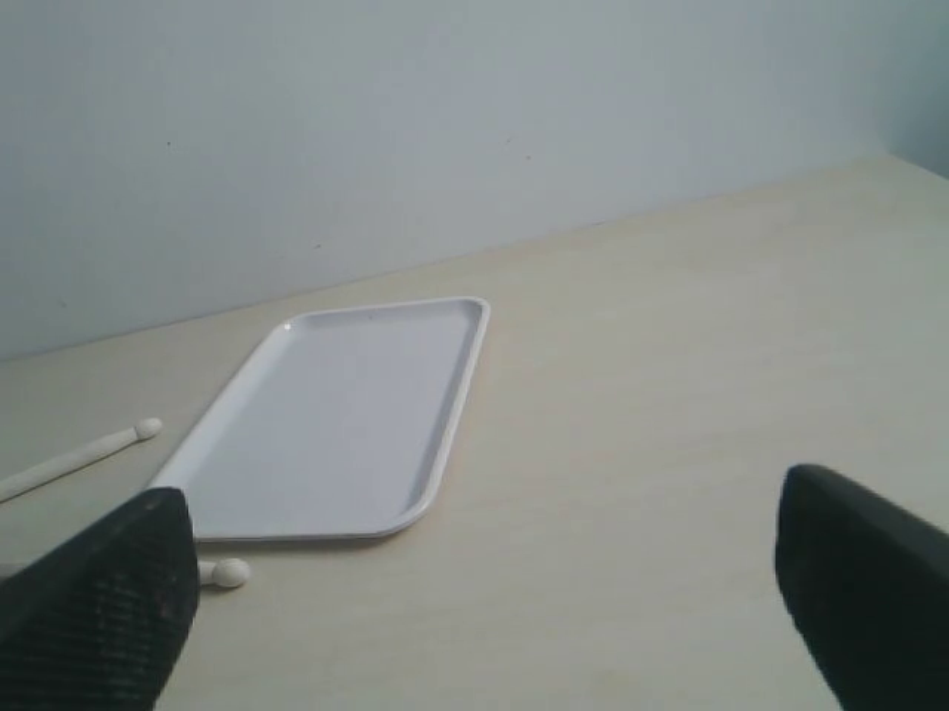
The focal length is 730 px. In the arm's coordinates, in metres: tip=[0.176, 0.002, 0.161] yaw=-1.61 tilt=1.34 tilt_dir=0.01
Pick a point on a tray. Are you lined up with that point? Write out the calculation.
Tray: at (323, 443)
Going straight down, the gripper lands: below the image
Offset right in the image ~ -0.136 m
Offset up in the image ~ 0.281 m
Image right, in the arm's axes = (cos(yaw), sin(yaw)) = (cos(-1.61), sin(-1.61)) = (-0.039, -0.999)
Image up, in the arm's axes = (-sin(yaw), cos(yaw)) = (0.999, -0.039)
Move = offset right * image right + offset up * image up = -0.136 * (-0.039, -0.999) + 0.281 * (0.999, -0.039) = (0.286, 0.125) m
Goal = tip + move = (0.176, 0.002) + (0.286, 0.125) = (0.462, 0.127) m
Distance to move = sqrt(0.286**2 + 0.125**2) = 0.312 m
Lined up (within 0.02 m)? 0.312 >= 0.02, so no
